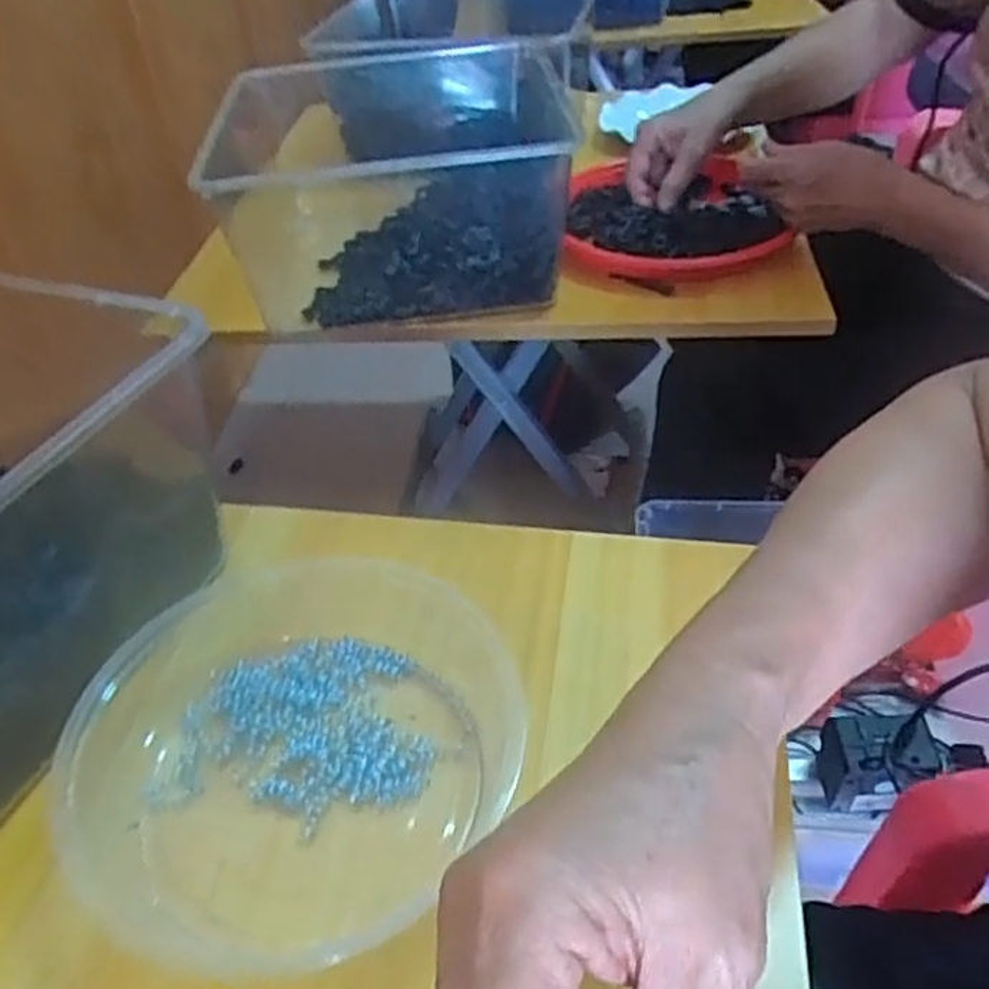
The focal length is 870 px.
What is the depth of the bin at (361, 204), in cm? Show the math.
Edge pixels: (188, 184), (570, 184)
Actual size ≈ 35.3 cm
Size in pixels = 570 − 188 = 382 px
Depth = focal length × actual size / size in pixels = 870 × 35.3 / 382 = 80.4 cm
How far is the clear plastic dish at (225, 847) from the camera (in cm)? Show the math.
Edge pixels: (52, 767), (522, 764)
Actual size ≈ 20.6 cm
Size in pixels = √((522 − 52)² + (767 − 764)²) = 470 px
Depth = focal length × actual size / size in pixels = 870 × 20.6 / 470 = 38.1 cm
